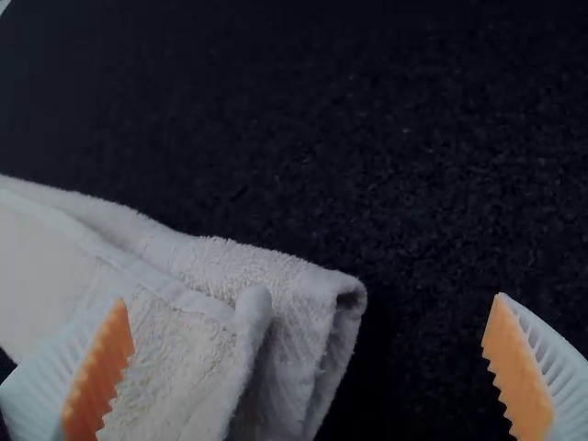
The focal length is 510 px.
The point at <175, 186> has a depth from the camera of 0.21 m.
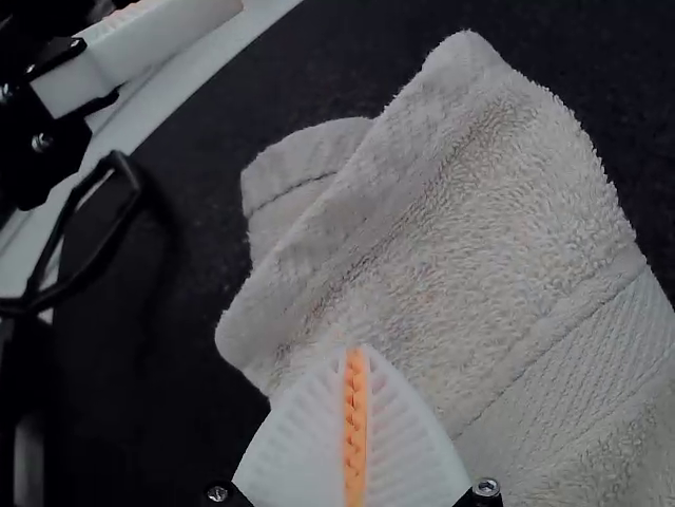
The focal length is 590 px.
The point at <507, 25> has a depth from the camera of 0.24 m.
